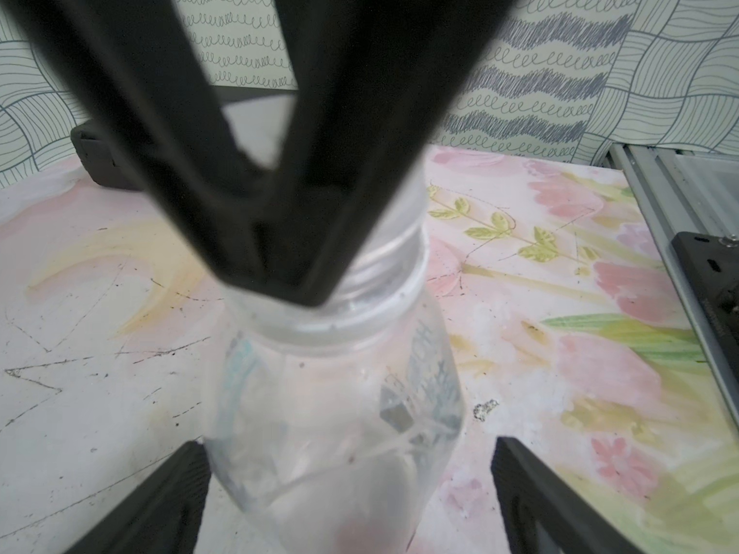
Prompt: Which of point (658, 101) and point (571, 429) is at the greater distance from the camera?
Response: point (658, 101)

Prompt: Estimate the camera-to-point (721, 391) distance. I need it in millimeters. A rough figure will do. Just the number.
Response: 217

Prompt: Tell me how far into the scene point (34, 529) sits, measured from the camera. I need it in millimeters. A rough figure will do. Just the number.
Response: 151

